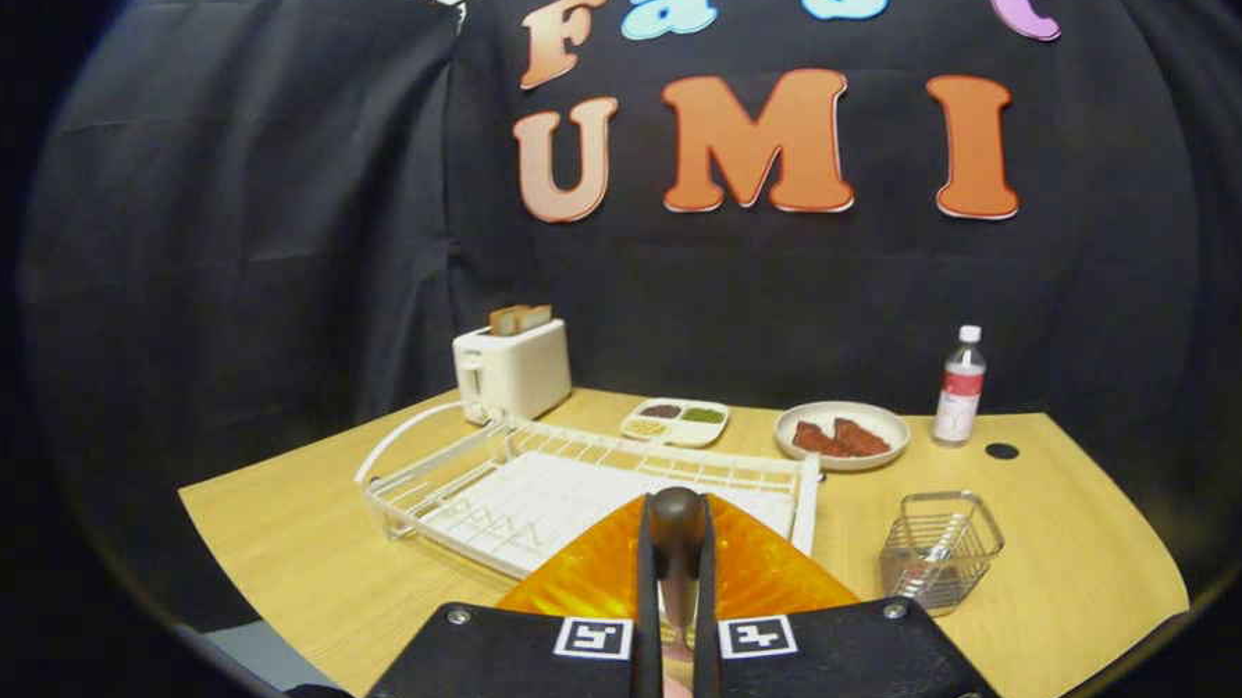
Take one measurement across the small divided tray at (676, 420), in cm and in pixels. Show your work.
Actual size ≈ 15.4 cm
Edges: (626, 417), (724, 428)
Apparent size = √((724 − 626)² + (428 − 417)²) = 99 px
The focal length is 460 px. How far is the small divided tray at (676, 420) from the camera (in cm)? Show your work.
Depth = focal length × actual size / apparent size = 460 × 15.4 / 99 = 71.6 cm
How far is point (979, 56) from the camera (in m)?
0.553
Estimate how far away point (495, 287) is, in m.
1.011
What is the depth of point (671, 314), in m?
0.852
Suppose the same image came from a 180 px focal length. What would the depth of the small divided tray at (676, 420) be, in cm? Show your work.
Depth = focal length × actual size / apparent size = 180 × 15.4 / 99 = 28.0 cm
